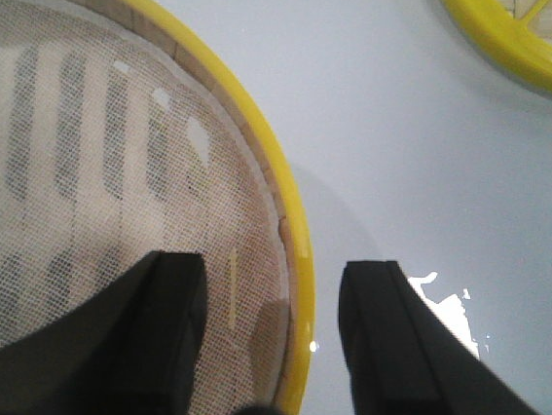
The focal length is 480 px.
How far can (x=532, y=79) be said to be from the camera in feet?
0.898

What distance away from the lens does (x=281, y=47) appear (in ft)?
0.880

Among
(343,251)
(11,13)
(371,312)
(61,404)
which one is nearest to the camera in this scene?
(61,404)

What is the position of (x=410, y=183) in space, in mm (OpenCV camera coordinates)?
(75, -13, 265)

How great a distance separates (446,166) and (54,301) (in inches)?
8.16

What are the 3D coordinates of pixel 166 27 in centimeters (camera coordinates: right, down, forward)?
(-3.5, -5.8, 15.2)

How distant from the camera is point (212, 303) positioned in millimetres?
165

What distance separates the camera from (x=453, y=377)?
0.250 ft

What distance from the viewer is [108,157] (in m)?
0.162

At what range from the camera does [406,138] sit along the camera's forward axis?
26.8 cm

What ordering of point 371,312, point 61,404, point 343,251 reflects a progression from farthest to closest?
point 343,251 → point 371,312 → point 61,404

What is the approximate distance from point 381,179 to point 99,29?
165mm

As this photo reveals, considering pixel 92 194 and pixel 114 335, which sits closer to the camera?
pixel 114 335

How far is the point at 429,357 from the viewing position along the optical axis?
0.081 meters

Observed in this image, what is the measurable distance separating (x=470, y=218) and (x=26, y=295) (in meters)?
0.218

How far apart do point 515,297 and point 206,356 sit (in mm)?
183

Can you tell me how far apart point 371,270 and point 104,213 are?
9.6 cm

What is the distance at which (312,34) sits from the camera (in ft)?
0.887

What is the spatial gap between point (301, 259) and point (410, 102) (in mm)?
156

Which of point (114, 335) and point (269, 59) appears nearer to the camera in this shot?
point (114, 335)

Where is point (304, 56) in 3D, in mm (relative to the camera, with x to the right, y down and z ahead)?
(16, -86, 269)

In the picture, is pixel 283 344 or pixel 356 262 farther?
pixel 283 344

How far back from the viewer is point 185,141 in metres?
0.165
